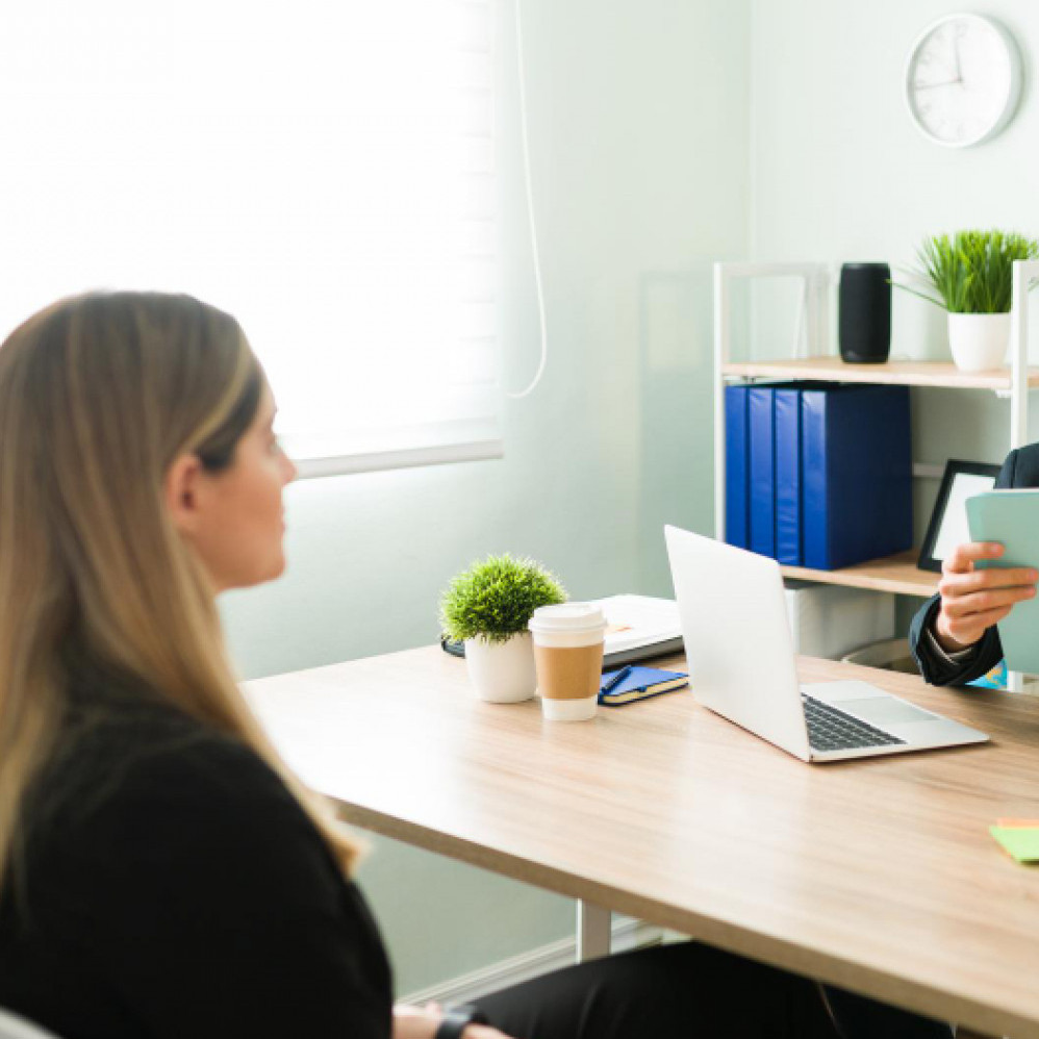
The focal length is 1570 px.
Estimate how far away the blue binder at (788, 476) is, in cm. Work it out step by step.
Opposite edges: (786, 387), (788, 564)
Physical size ≈ 33.9 cm
Apparent size = √((788 - 786)² + (564 - 387)²) = 177 px
Distance from the camera = focal length × physical size / apparent size = 1570 × 33.9 / 177 = 300.7 cm
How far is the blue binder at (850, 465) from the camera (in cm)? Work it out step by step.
Opposite edges: (854, 383), (858, 564)
Physical size ≈ 34.6 cm
Apparent size = √((858 - 854)² + (564 - 383)²) = 181 px
Distance from the camera = focal length × physical size / apparent size = 1570 × 34.6 / 181 = 300.1 cm
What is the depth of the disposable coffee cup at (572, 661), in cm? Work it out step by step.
Opposite edges: (567, 603), (567, 721)
Physical size ≈ 14.2 cm
Apparent size = 721 - 603 = 118 px
Distance from the camera = focal length × physical size / apparent size = 1570 × 14.2 / 118 = 188.9 cm
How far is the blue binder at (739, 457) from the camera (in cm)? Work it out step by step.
Opposite edges: (738, 384), (738, 546)
Physical size ≈ 31.7 cm
Apparent size = 546 - 384 = 162 px
Distance from the camera = focal length × physical size / apparent size = 1570 × 31.7 / 162 = 307.2 cm
